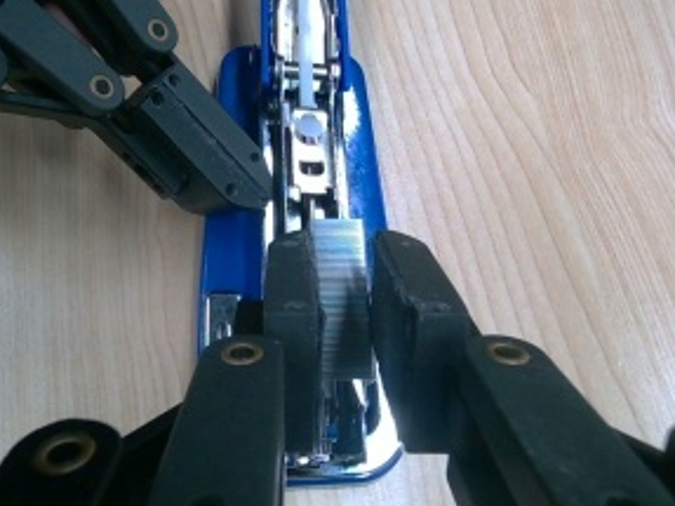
Input: Along the viewing direction, how far away is the spot at (636, 1) in centimeters?
Output: ~22.8 centimeters
Input: Give me the depth of the spot at (224, 1). Measure in centimeters.
Output: ~18.1 centimeters
Input: Is the spot at (245, 351) in front of the spot at (130, 231), as seen from the camera? Write 1 for yes and 0 for no.
Output: 1
Input: Depth estimate for the spot at (144, 260), please. Measure in centimeters.
Output: ~14.7 centimeters
